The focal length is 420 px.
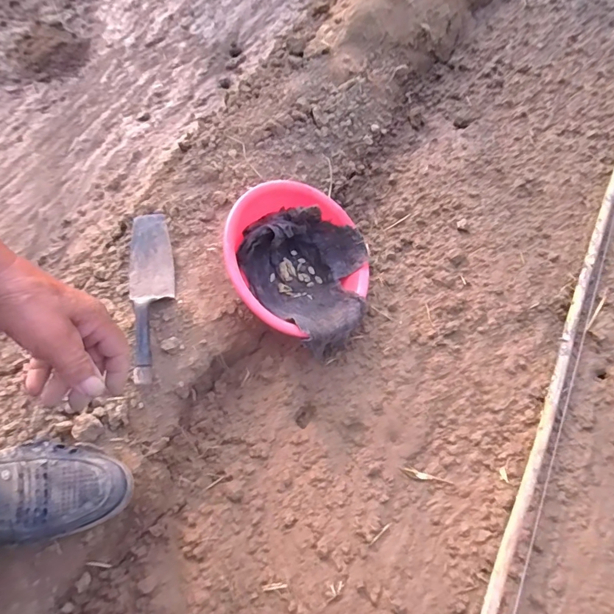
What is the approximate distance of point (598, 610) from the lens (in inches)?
21.94

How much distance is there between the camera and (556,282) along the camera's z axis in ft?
2.48

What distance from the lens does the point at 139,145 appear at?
84.0 cm

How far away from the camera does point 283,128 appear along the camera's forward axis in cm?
79.2

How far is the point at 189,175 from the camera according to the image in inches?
29.68

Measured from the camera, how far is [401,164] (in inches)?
34.32

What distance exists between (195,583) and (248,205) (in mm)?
534

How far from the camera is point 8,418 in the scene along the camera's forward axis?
56.1cm

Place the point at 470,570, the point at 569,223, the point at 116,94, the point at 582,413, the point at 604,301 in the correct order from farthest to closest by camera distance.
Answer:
the point at 116,94 > the point at 569,223 > the point at 604,301 > the point at 582,413 > the point at 470,570

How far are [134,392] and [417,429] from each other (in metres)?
0.42

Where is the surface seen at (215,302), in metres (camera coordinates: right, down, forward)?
(-0.141, -0.007, 0.653)

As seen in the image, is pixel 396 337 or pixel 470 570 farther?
pixel 396 337

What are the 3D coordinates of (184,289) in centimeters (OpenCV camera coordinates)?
(-18.8, -2.7, 64.8)

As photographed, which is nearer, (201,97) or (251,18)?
(201,97)

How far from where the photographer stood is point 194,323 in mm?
633

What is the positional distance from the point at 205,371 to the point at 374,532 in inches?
13.32

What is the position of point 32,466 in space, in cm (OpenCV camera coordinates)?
(-32.7, 19.0, 50.1)

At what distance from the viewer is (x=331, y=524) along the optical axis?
594 millimetres

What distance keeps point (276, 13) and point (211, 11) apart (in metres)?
0.17

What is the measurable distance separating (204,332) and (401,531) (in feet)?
1.31

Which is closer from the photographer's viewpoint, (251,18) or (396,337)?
(396,337)

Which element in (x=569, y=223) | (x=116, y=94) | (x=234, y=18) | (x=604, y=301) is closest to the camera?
(x=604, y=301)

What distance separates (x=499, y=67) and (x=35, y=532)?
125.1 centimetres
